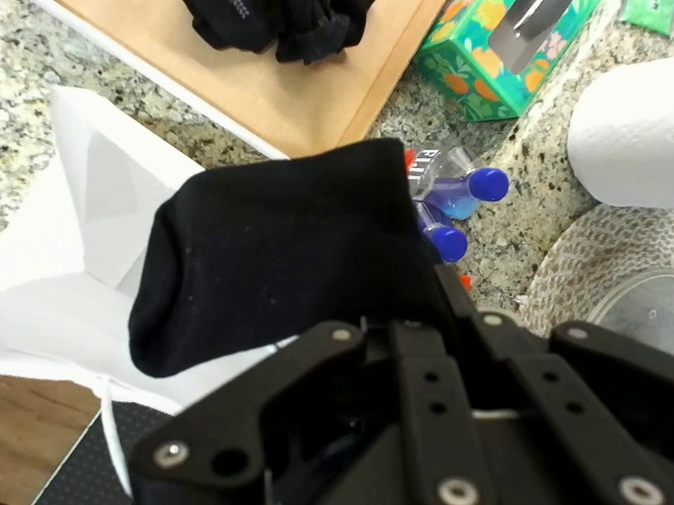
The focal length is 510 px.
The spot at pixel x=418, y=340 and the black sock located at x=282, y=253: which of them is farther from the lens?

black sock located at x=282, y=253

